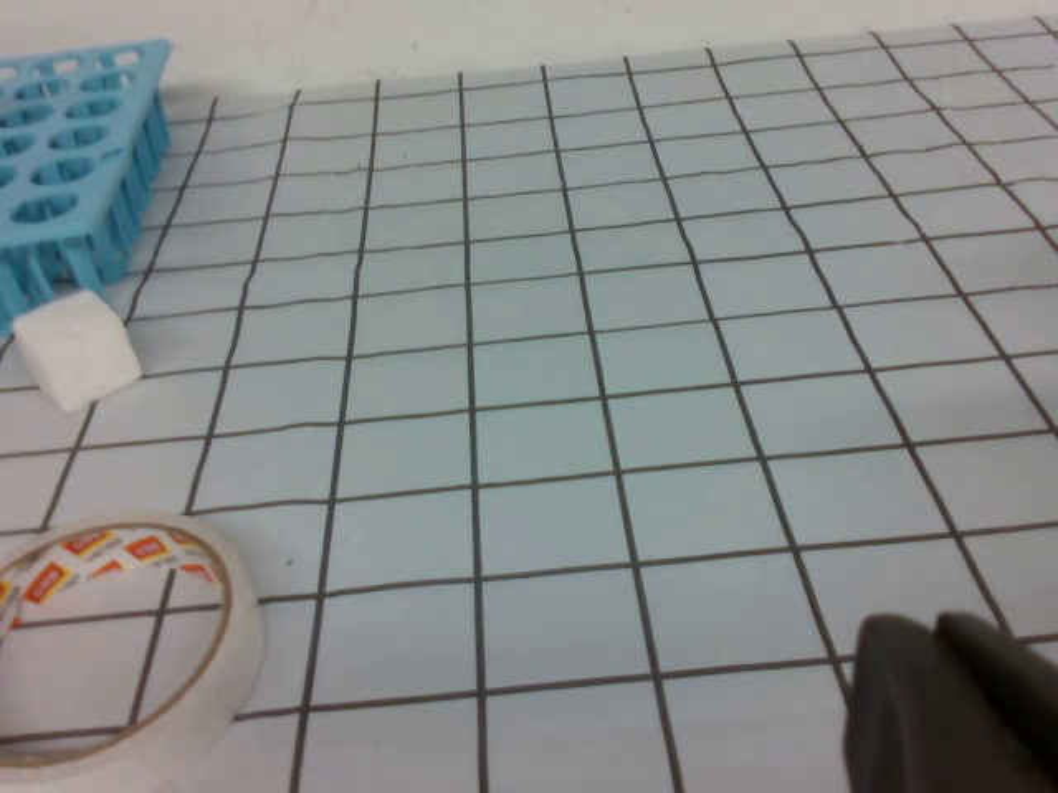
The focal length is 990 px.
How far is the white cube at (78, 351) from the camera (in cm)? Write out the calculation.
Real size ≈ 3.5 cm
Opposite edges: (55, 301), (100, 397)
Size in pixels = √((100 − 55)² + (397 − 301)²) = 106 px
Depth = focal length × real size ÷ size in pixels = 990 × 3.5 ÷ 106 = 32.7 cm
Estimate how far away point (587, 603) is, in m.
0.269
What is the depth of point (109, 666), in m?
0.262
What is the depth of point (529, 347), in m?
0.351
